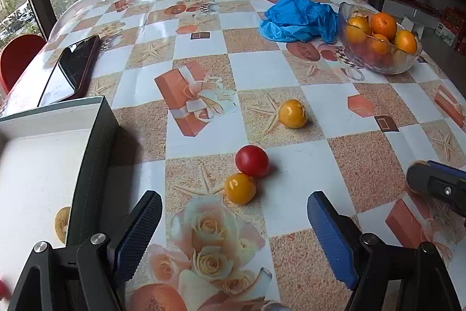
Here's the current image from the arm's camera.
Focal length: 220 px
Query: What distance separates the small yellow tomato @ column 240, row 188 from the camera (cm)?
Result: 13.1 centimetres
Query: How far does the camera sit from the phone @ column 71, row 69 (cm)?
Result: 23.8 centimetres
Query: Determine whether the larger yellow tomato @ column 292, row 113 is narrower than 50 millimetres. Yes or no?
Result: yes
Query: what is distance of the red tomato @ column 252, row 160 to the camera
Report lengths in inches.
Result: 5.6 inches
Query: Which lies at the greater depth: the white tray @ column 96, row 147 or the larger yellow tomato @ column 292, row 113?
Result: the larger yellow tomato
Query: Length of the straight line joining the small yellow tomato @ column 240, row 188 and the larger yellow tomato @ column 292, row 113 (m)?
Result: 0.073 metres
